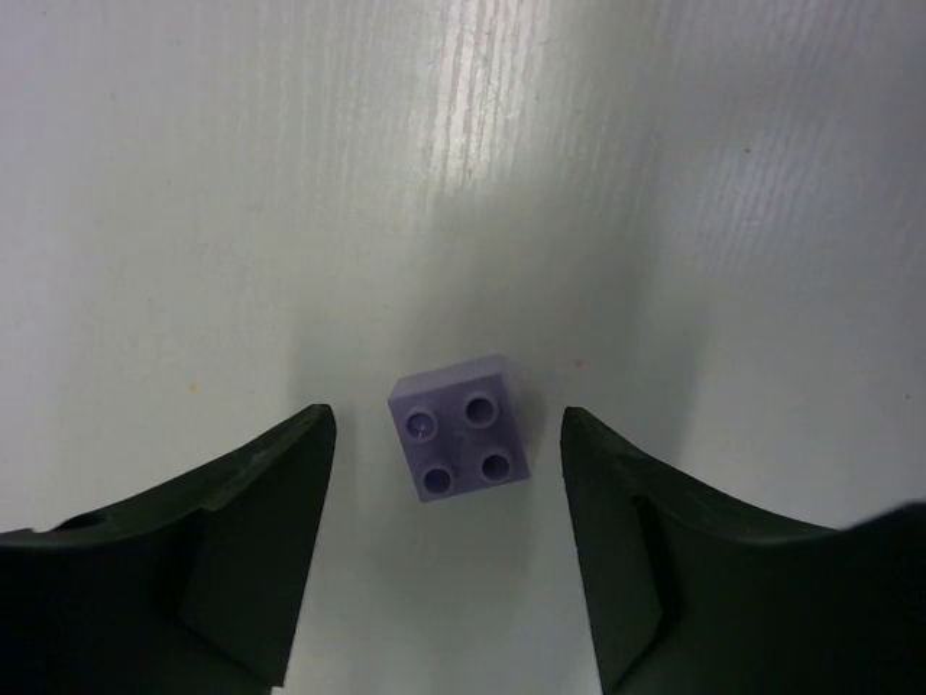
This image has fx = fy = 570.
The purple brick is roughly 2.9cm across.
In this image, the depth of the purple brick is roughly 14.4cm.
